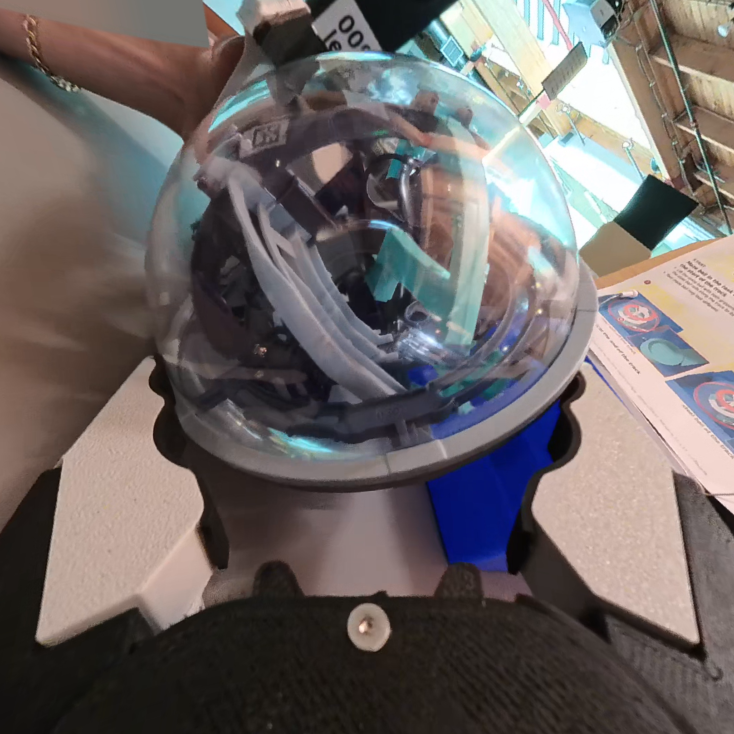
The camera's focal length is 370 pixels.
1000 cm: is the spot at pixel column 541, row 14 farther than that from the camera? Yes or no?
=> no
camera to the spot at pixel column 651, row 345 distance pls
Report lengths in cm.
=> Looks like 38.2 cm.
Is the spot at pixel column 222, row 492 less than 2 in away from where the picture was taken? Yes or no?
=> no
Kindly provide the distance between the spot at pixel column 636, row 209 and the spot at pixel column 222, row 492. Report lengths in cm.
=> Best guess: 220.7 cm.
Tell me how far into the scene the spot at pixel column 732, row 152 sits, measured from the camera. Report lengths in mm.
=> Maybe 4721 mm.
